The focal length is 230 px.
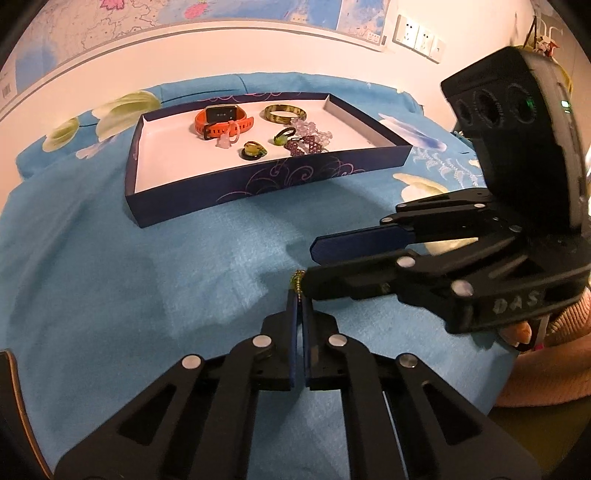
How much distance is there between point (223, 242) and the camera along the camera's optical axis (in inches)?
5.83

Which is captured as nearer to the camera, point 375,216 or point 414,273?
point 414,273

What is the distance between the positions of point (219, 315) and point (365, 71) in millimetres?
581

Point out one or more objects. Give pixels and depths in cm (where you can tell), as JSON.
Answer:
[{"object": "gold bangle", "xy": [283, 112]}, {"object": "blue flowered cloth", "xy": [110, 280], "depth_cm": 11.2}, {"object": "small green-and-gold ring", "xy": [297, 280]}, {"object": "orange watch", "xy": [221, 120]}, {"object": "dark blue tray", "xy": [258, 182], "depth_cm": 17.2}]

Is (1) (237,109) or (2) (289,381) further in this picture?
(1) (237,109)

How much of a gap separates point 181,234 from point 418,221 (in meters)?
0.156

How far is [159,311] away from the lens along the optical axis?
0.109 m

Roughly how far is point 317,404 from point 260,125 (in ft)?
0.966

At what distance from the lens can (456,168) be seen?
303 mm

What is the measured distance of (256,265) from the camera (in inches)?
5.54

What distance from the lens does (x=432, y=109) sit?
24.66 inches

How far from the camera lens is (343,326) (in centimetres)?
12.3

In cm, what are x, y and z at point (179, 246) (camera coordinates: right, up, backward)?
(-7.9, -0.6, -13.9)

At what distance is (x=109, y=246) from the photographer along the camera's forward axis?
127mm

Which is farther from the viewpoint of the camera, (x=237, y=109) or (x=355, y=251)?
(x=237, y=109)

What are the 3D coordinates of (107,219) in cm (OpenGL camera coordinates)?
(-15.9, 1.6, -14.0)

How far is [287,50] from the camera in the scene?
0.321 meters

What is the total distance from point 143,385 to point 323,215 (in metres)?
0.170
